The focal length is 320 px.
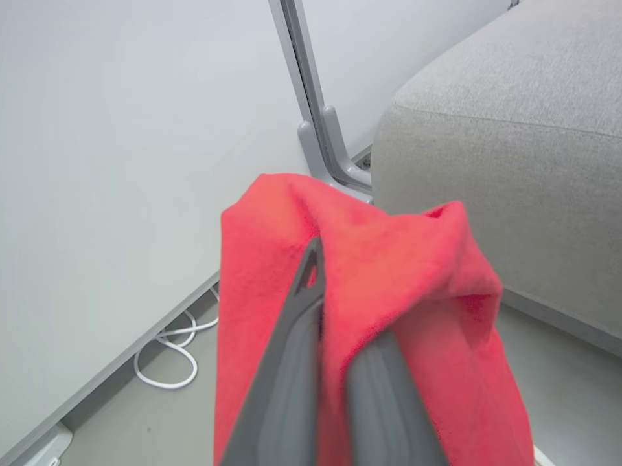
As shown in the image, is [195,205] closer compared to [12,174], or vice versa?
[12,174]

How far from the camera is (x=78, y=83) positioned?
1.327 feet

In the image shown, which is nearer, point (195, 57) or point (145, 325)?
point (195, 57)

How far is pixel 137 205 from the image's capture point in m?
0.505

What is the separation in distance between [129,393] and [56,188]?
39.0 cm

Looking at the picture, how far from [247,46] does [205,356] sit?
55.8cm

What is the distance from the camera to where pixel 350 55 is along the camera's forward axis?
69.4cm

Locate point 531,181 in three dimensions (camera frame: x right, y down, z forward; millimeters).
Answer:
(221, -52, 293)

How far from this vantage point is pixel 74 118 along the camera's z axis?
0.415 m

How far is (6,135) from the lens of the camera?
0.378 meters

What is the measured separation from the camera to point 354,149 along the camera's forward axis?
81.8cm

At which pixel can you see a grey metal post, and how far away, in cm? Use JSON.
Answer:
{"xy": [319, 110], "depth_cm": 69.0}

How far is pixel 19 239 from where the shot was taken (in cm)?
41.9

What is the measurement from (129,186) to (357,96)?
53.8cm

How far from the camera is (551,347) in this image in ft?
1.421

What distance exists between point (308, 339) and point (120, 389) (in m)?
0.701

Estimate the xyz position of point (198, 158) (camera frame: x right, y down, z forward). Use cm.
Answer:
(-18.7, -12.6, 54.4)

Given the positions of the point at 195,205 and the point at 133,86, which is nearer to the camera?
the point at 133,86
